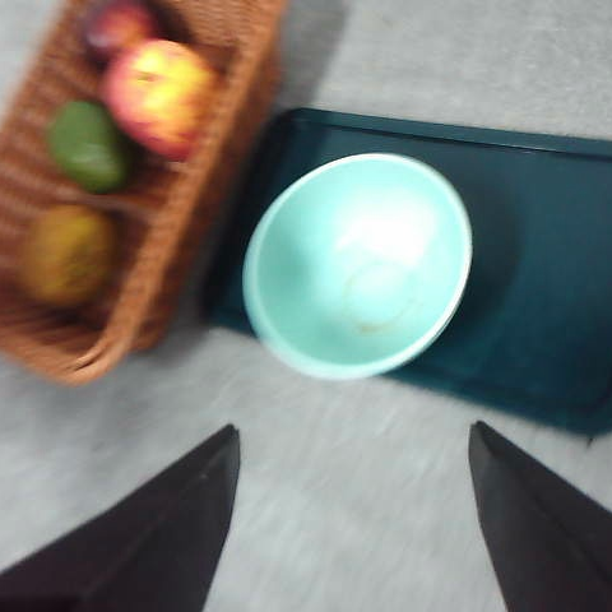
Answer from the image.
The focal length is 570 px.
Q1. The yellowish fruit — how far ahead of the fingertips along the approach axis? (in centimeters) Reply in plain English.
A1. 24.9 cm from the fingertips.

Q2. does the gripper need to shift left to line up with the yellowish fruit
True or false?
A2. True.

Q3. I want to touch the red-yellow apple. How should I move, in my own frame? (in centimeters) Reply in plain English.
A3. Travel 12.0 cm left, 6.5 cm up and 27.3 cm forward.

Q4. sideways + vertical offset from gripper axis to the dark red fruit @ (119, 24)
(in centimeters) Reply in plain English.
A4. Jog 16.1 cm left and 10.8 cm up.

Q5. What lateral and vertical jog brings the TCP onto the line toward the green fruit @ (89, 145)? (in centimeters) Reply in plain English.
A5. The offset is 17.3 cm left and 3.2 cm up.

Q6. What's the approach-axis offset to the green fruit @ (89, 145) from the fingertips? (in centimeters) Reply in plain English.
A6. 28.9 cm from the fingertips.

